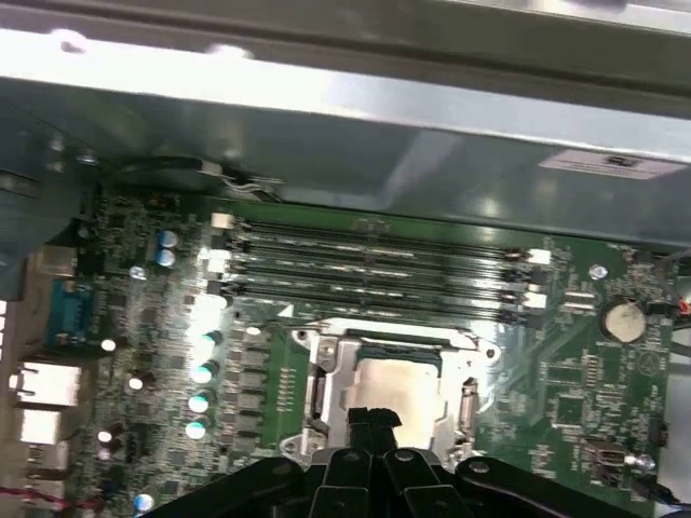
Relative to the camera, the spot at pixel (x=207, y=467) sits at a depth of 8 in.
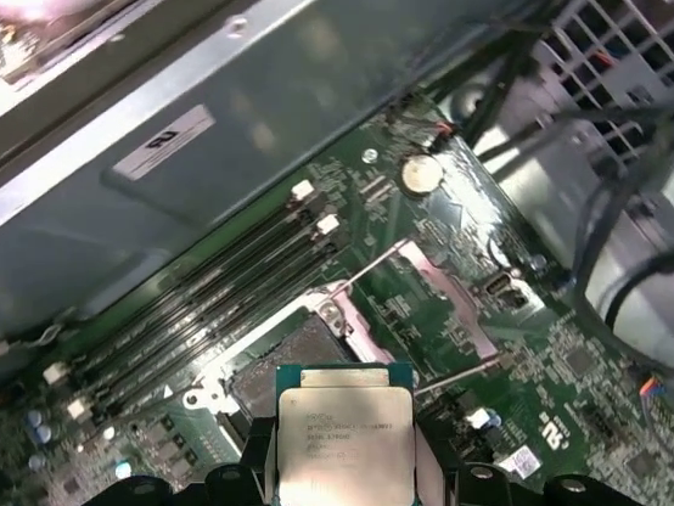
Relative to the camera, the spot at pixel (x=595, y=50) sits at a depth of 9 in.
